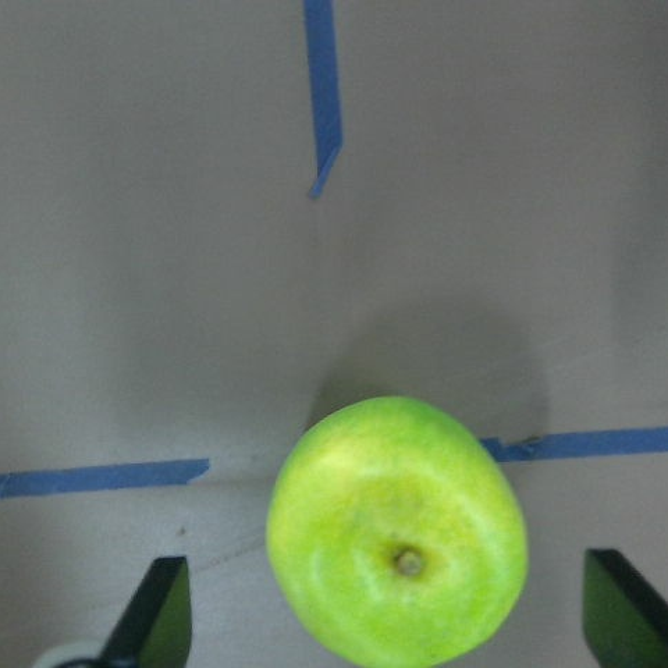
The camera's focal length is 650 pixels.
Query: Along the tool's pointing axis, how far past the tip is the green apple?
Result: 1.2 inches
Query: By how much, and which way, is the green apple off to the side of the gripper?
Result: right 0.3 inches
